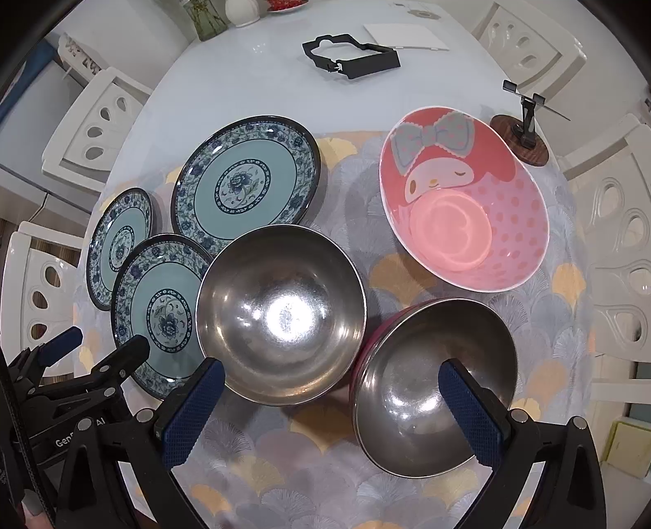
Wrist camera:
Find the distance between the point at (121, 324) and the camera. Answer in meters. Number only.
=> 0.227
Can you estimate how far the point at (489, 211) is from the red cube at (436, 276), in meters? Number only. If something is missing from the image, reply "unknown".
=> unknown
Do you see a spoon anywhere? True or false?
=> false
Find any steel bowls and give the pixel. If something is missing from the image, reply "unknown".
=> (281, 314)
